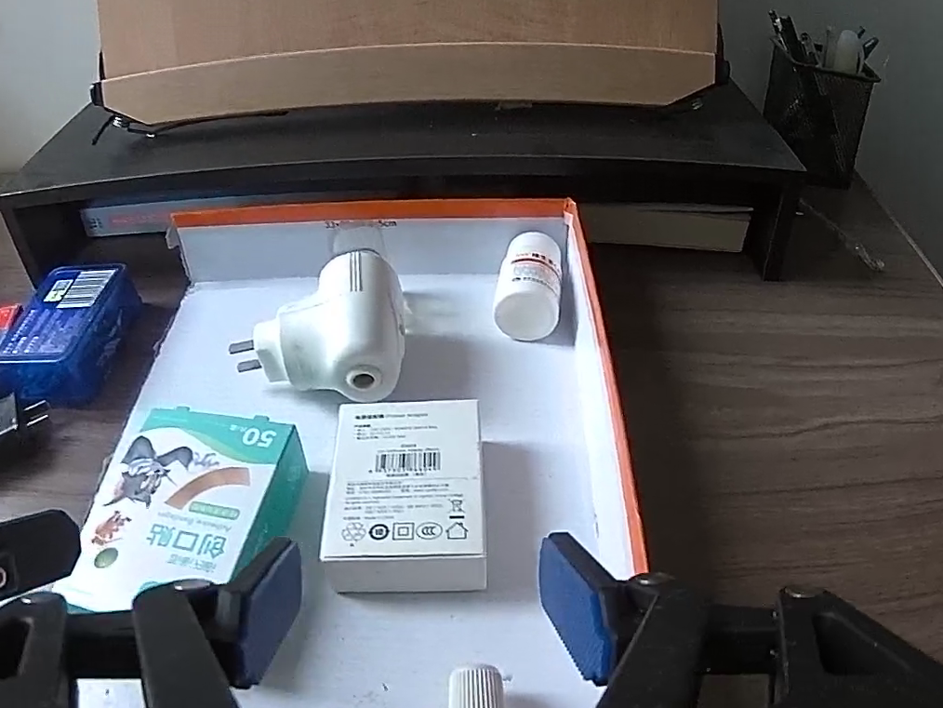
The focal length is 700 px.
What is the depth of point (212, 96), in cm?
38.6
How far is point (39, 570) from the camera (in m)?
0.141
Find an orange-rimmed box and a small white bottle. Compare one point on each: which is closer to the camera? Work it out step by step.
Orange-rimmed box: pixel (364, 666), depth ≈ 23.3 cm
Small white bottle: pixel (529, 288), depth ≈ 32.8 cm
Depths: 23.3 < 32.8
Closer to the camera: orange-rimmed box
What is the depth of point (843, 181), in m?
0.454
